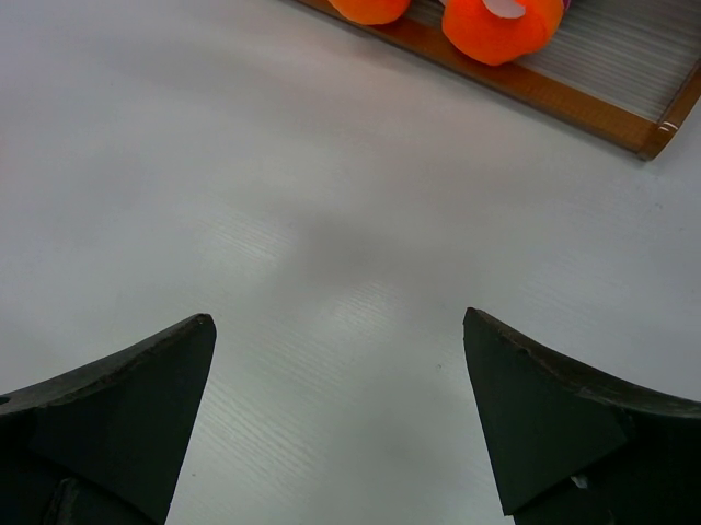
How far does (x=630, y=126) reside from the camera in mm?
307

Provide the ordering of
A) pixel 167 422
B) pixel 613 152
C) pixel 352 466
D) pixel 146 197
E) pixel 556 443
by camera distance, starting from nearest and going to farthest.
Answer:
1. pixel 556 443
2. pixel 167 422
3. pixel 352 466
4. pixel 613 152
5. pixel 146 197

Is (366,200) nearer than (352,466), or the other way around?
(352,466)

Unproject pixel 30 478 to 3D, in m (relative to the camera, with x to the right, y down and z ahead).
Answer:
(-0.049, 0.032, 0.065)

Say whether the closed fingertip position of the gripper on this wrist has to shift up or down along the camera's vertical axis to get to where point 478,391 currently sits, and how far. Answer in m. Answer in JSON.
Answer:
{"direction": "down", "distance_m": 0.020}

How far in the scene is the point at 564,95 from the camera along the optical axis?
0.324 m

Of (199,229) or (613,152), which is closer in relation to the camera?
(613,152)

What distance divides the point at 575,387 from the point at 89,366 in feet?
0.335

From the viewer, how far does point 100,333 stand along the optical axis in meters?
0.375

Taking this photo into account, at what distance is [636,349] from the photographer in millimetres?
289

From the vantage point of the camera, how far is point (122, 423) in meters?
0.090

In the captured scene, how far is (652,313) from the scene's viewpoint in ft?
0.960

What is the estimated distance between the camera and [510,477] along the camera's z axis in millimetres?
106

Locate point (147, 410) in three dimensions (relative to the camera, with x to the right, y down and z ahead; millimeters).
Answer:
(-48, 34, 101)

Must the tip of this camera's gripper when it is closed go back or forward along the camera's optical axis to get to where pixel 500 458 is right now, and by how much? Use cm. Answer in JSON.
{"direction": "back", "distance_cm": 3.5}

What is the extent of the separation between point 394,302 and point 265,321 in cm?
10.4

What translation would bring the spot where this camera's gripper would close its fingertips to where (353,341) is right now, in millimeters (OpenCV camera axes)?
(6, 38, 180)

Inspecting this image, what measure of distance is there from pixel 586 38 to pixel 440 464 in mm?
349

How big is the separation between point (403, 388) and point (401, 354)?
0.95 inches

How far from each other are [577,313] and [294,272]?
214mm

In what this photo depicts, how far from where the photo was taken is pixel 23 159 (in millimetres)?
449

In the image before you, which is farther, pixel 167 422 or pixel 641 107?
pixel 641 107

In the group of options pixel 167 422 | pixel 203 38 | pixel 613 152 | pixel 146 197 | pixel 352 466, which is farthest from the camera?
pixel 203 38

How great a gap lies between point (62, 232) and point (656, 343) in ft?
1.660

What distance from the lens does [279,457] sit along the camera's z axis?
0.317 meters

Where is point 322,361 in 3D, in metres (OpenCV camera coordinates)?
(-0.023, 0.073, 0.329)

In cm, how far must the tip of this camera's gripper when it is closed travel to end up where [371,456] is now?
19.4
